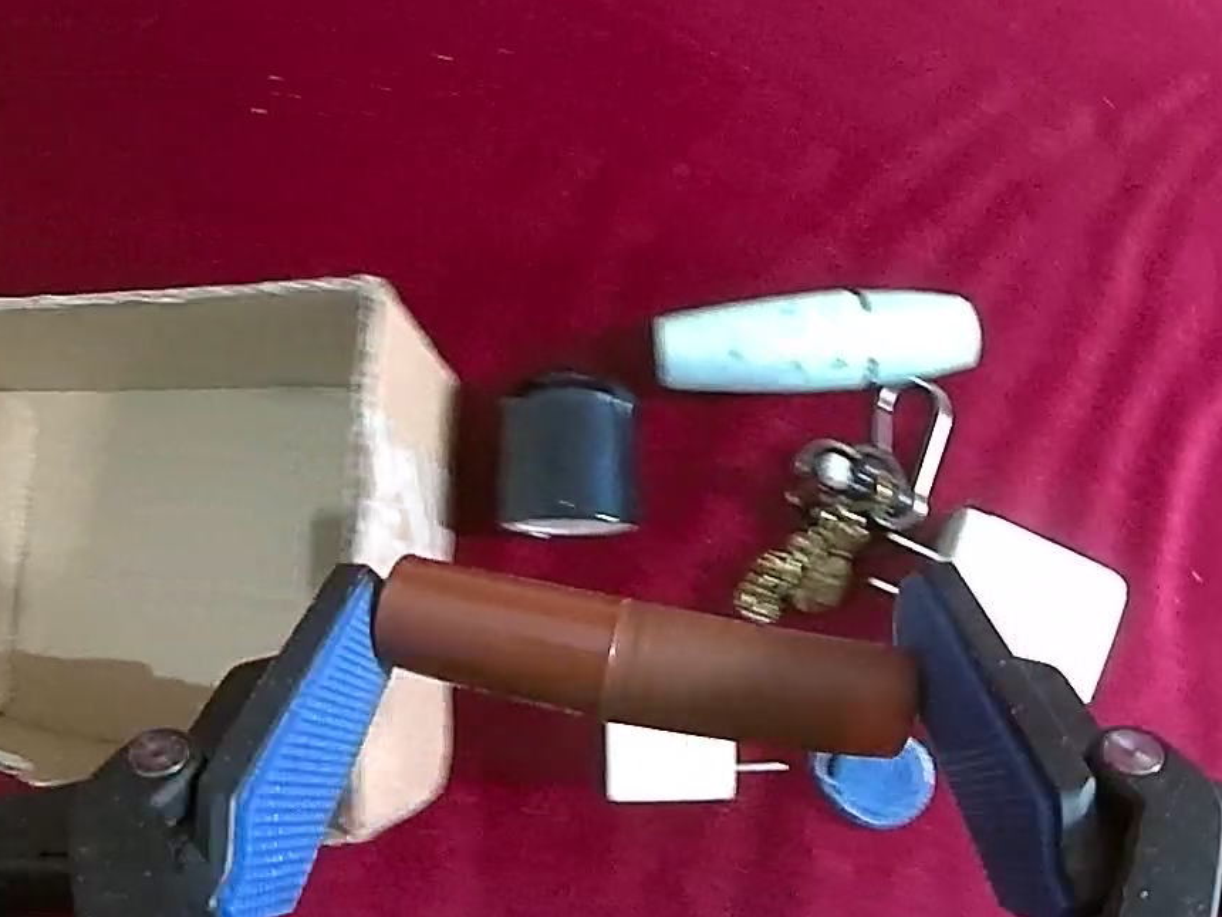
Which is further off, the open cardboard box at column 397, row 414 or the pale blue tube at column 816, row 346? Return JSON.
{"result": "pale blue tube"}
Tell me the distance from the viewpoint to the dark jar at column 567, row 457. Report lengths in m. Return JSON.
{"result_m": 0.206}
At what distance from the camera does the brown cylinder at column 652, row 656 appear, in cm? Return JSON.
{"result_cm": 10.4}
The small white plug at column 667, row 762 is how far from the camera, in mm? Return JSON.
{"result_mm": 187}
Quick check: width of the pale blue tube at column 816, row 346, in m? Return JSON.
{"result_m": 0.026}
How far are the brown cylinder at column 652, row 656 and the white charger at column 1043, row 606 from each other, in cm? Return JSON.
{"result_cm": 13.5}
